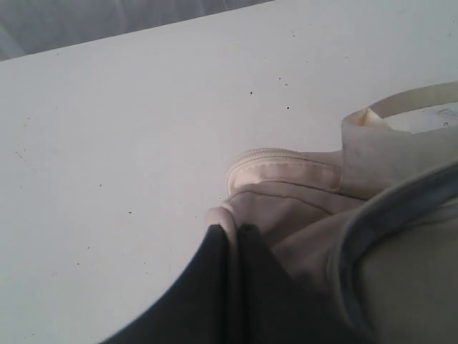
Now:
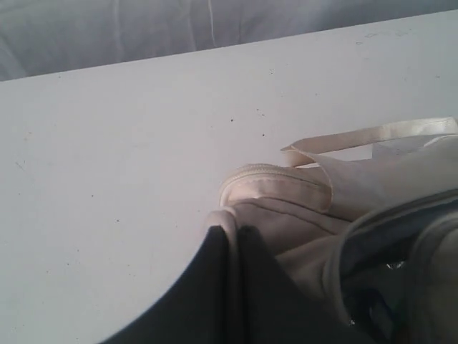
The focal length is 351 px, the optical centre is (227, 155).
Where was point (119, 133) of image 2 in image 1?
[126, 114]
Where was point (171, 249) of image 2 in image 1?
[188, 244]
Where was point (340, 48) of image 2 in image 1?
[372, 1]
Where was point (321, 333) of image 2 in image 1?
on the gripper
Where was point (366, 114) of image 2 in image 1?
[406, 77]
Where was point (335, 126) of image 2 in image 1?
[370, 94]
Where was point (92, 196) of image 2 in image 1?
[99, 185]
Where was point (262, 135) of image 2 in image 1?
[286, 108]
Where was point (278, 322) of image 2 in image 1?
on the gripper
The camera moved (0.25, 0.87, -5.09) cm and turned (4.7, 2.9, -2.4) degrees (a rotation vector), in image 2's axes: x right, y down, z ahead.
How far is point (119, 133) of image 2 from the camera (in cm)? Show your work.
Match in image 1: (126, 114)
Lens distortion: small
With the camera's turn undone = (126, 114) rotated by (-4.7, -2.9, 2.4) degrees = (108, 138)
Shift in x = 108 - 119 = -11 px
Pixels from centre = 108 - 227 = -119 px
Depth = (focal length * move right - pixels from centre * move ahead) / shift = (351 * 0.25 - (-119) * (-5.09)) / (-11) = (87.75 - 605.71) / (-11) = -517.96 / (-11) = 47.1 cm
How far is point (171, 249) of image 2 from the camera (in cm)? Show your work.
Match in image 1: (188, 244)
Lens distortion: small
With the camera's turn undone = (188, 244) rotated by (-4.7, -2.9, 2.4) degrees = (164, 274)
Shift in y = 274 - 249 = 25 px
Pixels from centre = 274 - 155 = 119 px
Depth = (focal length * move down - pixels from centre * move ahead) / shift = (351 * 0.87 - 119 * (-5.09)) / 25 = (305.37 - (-605.71)) / 25 = 911.08 / 25 = 36.4 cm
